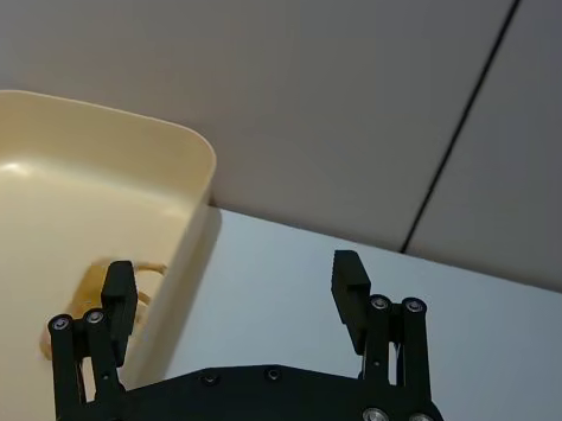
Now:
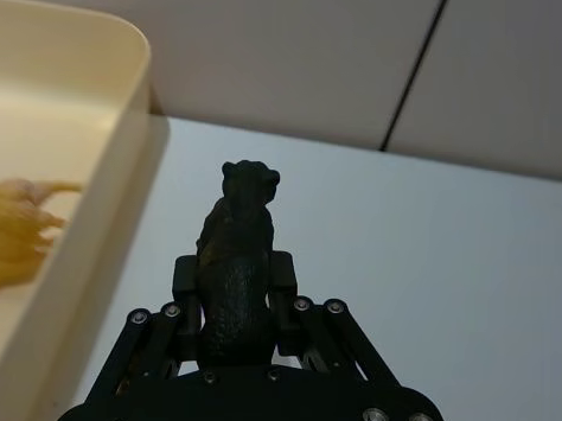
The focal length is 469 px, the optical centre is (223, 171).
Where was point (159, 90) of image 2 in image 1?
[215, 187]
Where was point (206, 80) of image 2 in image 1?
[257, 181]
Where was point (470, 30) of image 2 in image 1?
[476, 162]
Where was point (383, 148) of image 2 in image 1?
[403, 251]
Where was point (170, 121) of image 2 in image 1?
[221, 212]
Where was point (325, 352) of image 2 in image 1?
on the gripper
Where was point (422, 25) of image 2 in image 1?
[437, 156]
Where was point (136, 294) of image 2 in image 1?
[193, 359]
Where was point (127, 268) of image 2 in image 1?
[186, 336]
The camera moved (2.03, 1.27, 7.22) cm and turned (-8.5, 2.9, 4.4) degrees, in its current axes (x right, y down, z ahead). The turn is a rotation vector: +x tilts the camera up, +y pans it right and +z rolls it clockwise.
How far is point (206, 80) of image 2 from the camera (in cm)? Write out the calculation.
Same point in image 1: (257, 181)
Lens distortion: small
Without the rotation = (257, 181) rotated by (8.5, -2.9, -4.4) degrees = (231, 109)
Disparity in y = 109 - 80 = 29 px
Pixels from centre = 109 - 171 = -62 px
Depth = (focal length * move down - pixels from centre * move ahead) / disparity = (469 * 1.27 - (-62) * 7.22) / 29 = (595.63 - (-447.64)) / 29 = 1043.27 / 29 = 36.0 cm
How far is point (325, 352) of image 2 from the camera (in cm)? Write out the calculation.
Same point in image 1: it moves with the camera, so can't triangulate
Estimated depth ≈ 13.3 cm
